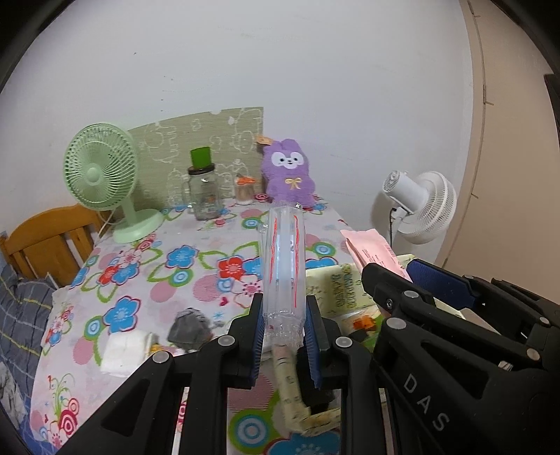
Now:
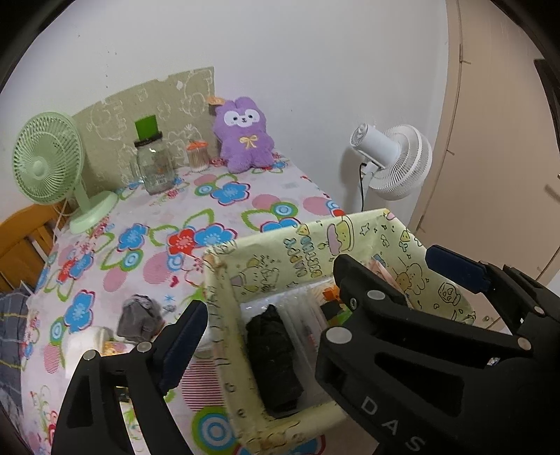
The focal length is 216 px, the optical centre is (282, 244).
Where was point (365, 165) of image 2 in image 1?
[395, 210]
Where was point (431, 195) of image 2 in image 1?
[455, 238]
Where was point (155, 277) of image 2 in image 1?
[205, 295]
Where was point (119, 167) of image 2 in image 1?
[167, 189]
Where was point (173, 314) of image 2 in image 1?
[222, 328]
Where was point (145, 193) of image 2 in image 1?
[192, 217]
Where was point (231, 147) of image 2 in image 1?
[277, 186]
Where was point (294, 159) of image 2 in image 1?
[332, 203]
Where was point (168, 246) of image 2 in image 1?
[218, 270]
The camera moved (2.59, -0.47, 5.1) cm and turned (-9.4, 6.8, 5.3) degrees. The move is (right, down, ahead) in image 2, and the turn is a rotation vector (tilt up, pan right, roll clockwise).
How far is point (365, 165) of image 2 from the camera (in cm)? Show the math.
In image 1: (395, 210)
Lens distortion: too large to triangulate
Depth ≈ 64.4 cm
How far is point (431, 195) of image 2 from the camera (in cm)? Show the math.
In image 1: (455, 238)
Lens distortion: too large to triangulate
Depth ≈ 97.0 cm
